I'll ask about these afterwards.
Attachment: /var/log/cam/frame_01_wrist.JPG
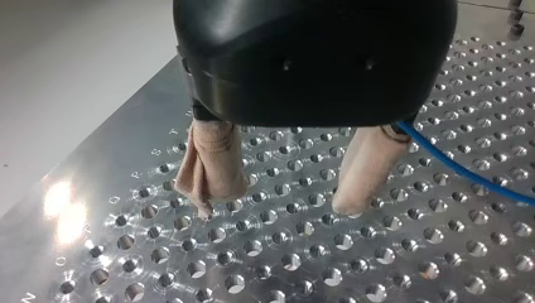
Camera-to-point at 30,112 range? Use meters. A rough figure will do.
~0.27 m
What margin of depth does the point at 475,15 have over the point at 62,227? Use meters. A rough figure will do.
~0.15 m
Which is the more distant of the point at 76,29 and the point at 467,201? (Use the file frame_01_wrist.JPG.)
the point at 76,29
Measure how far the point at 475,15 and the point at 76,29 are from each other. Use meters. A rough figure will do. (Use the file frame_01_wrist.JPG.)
~0.36 m
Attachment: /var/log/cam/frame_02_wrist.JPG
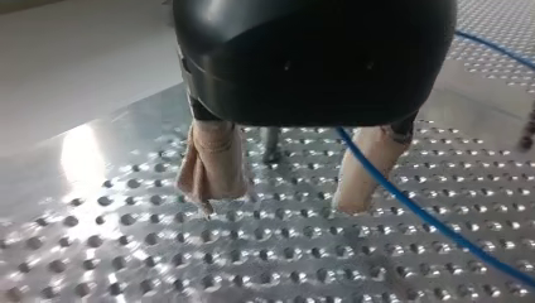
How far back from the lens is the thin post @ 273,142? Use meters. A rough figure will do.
~0.25 m
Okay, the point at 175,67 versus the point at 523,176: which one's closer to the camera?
the point at 523,176
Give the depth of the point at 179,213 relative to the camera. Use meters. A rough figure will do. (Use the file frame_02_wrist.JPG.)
~0.21 m
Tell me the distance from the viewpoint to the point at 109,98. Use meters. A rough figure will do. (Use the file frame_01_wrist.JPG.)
~0.28 m
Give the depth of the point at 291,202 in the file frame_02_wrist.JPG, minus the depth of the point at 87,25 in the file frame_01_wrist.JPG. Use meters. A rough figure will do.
-0.12 m
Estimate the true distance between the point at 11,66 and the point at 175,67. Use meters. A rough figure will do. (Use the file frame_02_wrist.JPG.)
~0.13 m
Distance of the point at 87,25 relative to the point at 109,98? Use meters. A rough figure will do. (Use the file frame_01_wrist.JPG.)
~0.12 m
